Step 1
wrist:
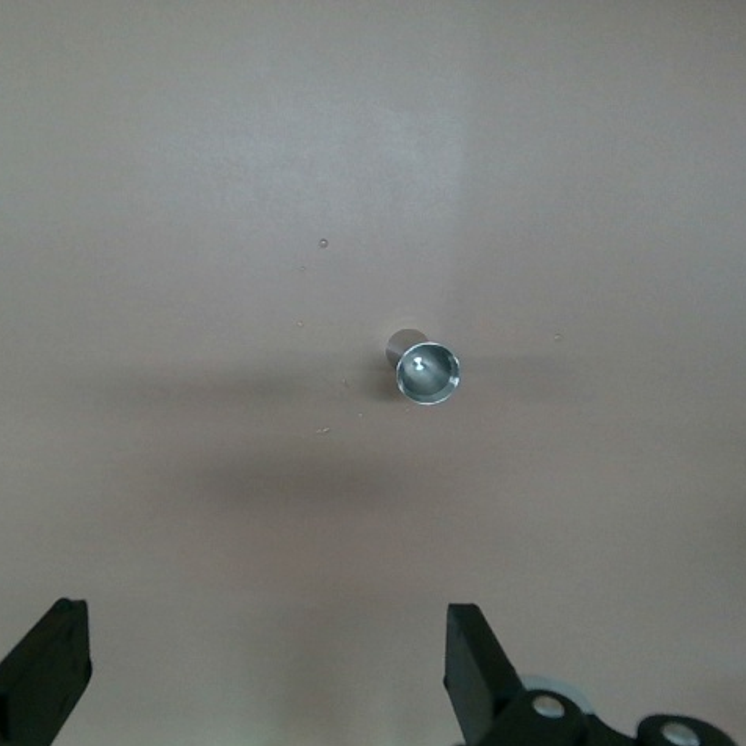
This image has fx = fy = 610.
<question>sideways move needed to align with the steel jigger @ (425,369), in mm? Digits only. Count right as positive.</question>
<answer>101</answer>
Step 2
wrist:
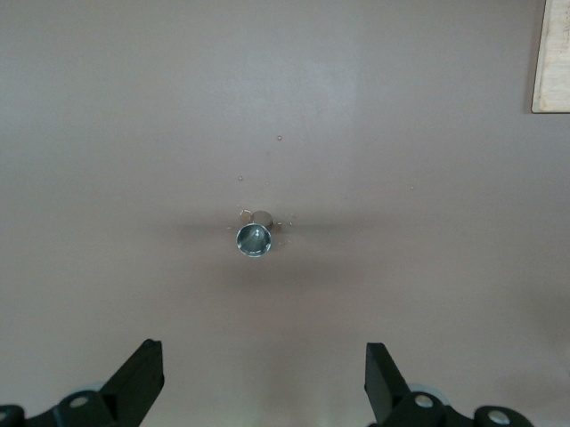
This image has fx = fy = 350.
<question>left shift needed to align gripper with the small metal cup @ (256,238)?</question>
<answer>yes</answer>
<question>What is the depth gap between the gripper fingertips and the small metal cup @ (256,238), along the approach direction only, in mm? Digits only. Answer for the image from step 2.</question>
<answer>344</answer>
